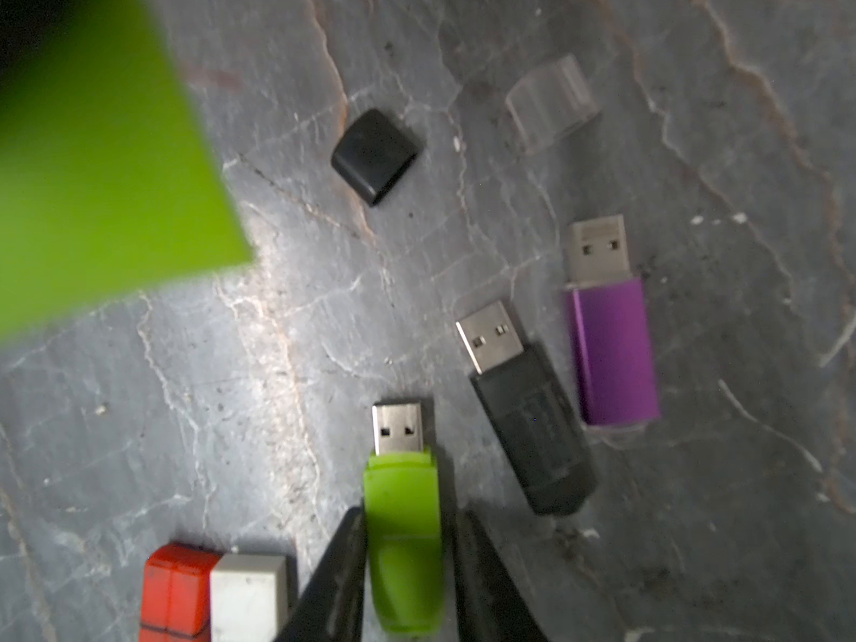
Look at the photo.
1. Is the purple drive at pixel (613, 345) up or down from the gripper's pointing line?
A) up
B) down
A)
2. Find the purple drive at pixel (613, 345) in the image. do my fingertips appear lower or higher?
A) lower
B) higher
A)
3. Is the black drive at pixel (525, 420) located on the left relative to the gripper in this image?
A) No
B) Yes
A)
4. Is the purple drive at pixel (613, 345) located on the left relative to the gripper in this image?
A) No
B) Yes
A)
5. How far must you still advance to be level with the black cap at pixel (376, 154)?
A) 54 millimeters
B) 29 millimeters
B)
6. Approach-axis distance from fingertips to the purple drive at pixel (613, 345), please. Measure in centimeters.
1.0 centimeters.
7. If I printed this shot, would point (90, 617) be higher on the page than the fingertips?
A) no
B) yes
A)
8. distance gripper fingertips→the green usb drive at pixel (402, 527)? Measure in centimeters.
0.8 centimeters.
